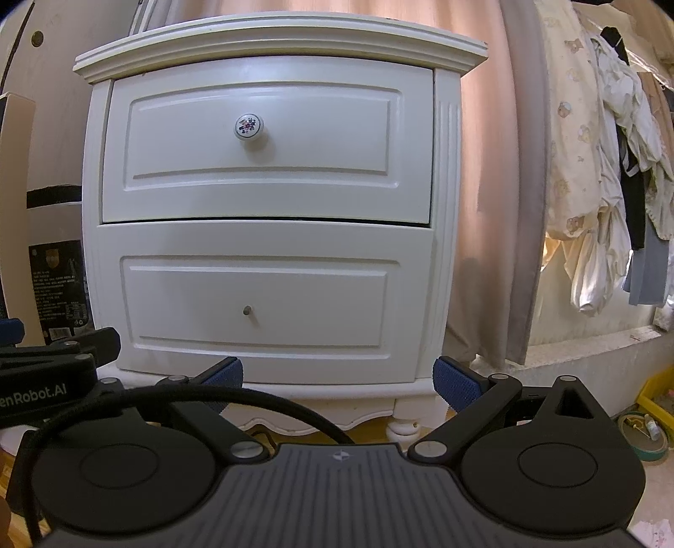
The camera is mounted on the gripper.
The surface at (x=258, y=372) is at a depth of 364 millimetres.
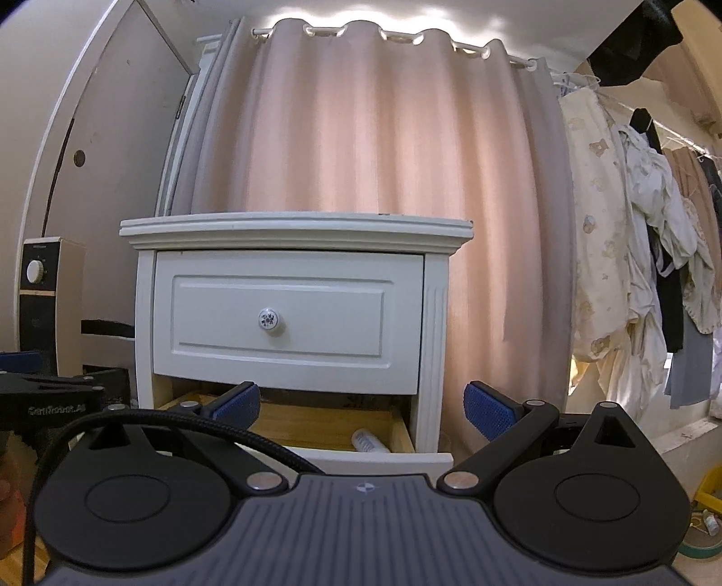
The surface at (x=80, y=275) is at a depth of 455 millimetres.
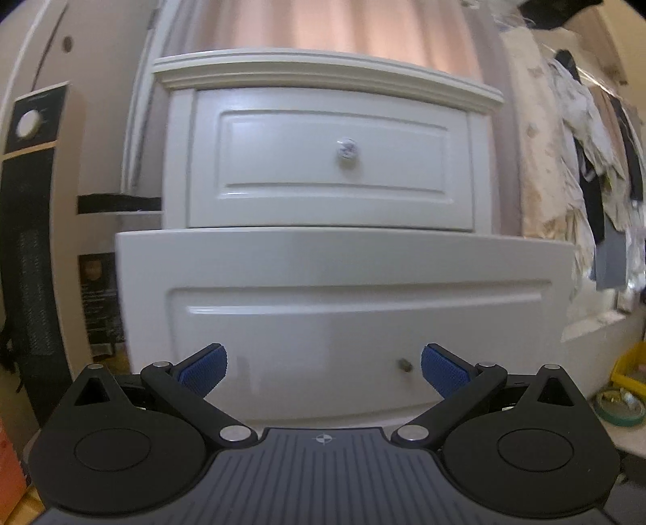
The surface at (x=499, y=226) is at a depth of 939 millimetres.
